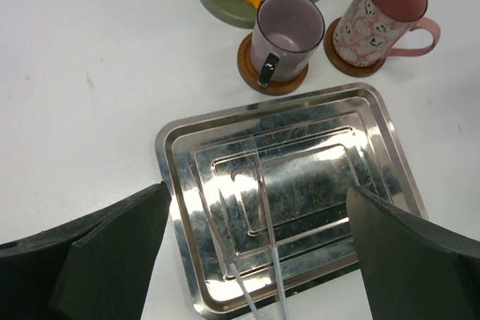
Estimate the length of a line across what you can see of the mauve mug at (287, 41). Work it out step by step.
True size ~ 8.7 cm
Edges: (252, 34), (316, 47)
Apparent size = sqrt((316 - 252)**2 + (47 - 34)**2) = 65 px
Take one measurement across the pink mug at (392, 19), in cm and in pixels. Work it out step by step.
True size ~ 12.3 cm
Edges: (334, 31), (424, 13)
Apparent size = sqrt((424 - 334)**2 + (31 - 13)**2) = 92 px
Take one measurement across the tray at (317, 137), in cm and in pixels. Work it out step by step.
True size ~ 34.4 cm
Edges: (174, 226), (408, 168)
Apparent size = sqrt((408 - 174)**2 + (226 - 168)**2) = 241 px
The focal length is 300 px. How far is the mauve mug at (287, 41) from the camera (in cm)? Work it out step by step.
Depth = focal length * true size / apparent size = 300 * 8.7 / 65 = 40.2 cm
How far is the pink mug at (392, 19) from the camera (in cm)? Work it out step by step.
Depth = focal length * true size / apparent size = 300 * 12.3 / 92 = 40.1 cm
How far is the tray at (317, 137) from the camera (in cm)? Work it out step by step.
Depth = focal length * true size / apparent size = 300 * 34.4 / 241 = 42.8 cm
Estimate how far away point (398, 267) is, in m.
0.091
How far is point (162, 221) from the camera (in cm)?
14.1
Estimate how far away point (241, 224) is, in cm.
39.4
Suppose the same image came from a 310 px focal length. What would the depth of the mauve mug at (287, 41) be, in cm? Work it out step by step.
Depth = focal length * true size / apparent size = 310 * 8.7 / 65 = 41.5 cm
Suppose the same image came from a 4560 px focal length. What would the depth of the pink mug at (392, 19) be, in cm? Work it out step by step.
Depth = focal length * true size / apparent size = 4560 * 12.3 / 92 = 609.7 cm
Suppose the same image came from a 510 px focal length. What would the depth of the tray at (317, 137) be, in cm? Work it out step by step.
Depth = focal length * true size / apparent size = 510 * 34.4 / 241 = 72.8 cm
